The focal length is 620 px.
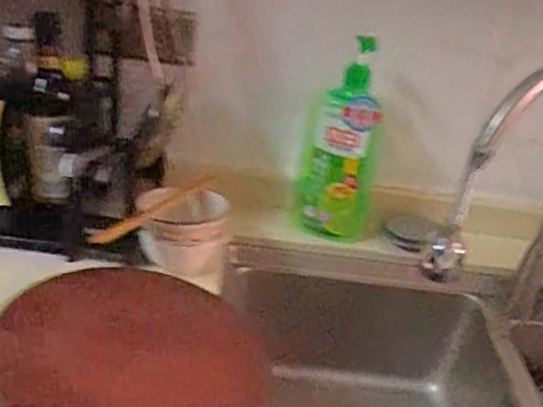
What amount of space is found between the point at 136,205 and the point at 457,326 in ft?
1.62

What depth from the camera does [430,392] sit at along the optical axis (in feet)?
3.04

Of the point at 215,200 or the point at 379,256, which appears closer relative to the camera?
the point at 215,200

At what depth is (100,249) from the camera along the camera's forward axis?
755 millimetres

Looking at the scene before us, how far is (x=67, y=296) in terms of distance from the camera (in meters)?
0.63

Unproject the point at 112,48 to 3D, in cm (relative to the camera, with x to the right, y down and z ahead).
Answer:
(-24.8, -24.2, 96.2)

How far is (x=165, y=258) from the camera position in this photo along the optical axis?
74.3cm

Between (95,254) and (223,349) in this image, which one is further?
(95,254)

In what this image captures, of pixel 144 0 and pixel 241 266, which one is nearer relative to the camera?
pixel 144 0

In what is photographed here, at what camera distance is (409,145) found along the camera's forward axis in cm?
89.5

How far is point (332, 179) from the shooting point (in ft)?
2.83

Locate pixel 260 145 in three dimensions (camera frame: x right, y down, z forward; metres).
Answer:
(-0.020, -0.109, 1.162)

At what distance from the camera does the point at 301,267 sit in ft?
2.94

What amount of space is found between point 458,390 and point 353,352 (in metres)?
0.16

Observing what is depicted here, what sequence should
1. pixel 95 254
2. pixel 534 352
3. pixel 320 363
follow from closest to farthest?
pixel 95 254 < pixel 534 352 < pixel 320 363

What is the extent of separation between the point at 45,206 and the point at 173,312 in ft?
0.76

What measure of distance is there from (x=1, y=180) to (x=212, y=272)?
0.28m

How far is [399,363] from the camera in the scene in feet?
3.07

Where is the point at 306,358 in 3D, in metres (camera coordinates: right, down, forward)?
(0.054, 0.242, 0.961)

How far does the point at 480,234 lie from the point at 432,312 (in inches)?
5.24

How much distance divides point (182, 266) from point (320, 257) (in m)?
0.23

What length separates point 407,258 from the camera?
0.88 m

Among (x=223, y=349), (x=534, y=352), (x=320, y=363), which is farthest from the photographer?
(x=320, y=363)
